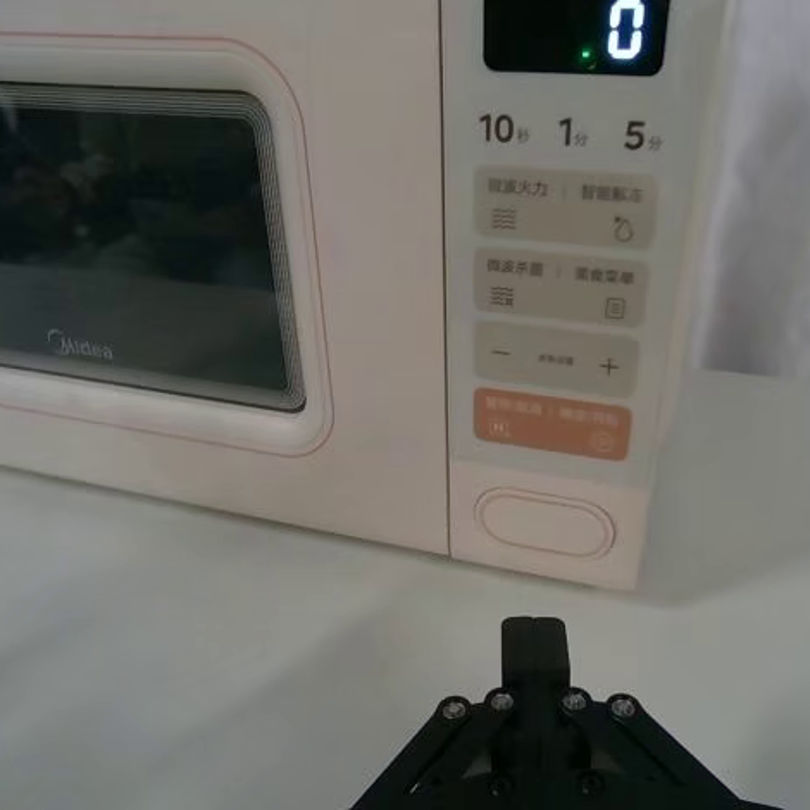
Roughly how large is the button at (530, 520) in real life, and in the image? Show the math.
Real size ≈ 5.7 cm
Opposite edges: (475, 511), (615, 535)
Apparent size = √((615 − 475)² + (535 − 511)²) = 142 px
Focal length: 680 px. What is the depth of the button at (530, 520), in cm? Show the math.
Depth = focal length × real size / apparent size = 680 × 5.7 / 142 = 27.3 cm
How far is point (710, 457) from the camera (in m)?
0.396
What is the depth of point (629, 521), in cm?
26.4
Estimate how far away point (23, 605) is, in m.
0.281
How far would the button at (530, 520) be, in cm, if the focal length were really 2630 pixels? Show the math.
Depth = focal length × real size / apparent size = 2630 × 5.7 / 142 = 105.6 cm
